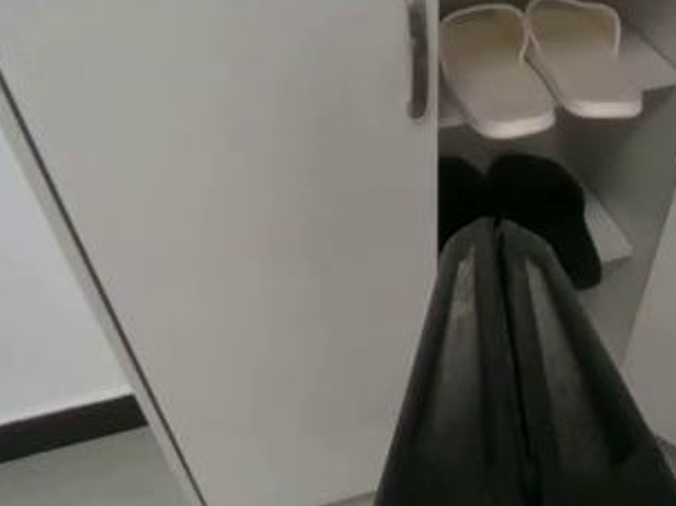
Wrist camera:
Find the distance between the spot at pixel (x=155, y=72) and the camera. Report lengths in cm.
around 38.8 centimetres

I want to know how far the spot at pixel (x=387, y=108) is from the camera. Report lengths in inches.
around 17.3 inches

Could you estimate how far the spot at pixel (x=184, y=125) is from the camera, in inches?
around 16.3 inches

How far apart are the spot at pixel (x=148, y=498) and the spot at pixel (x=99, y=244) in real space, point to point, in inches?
around 22.3 inches

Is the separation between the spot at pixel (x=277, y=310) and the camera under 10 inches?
no

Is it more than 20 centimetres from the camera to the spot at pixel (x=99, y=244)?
yes

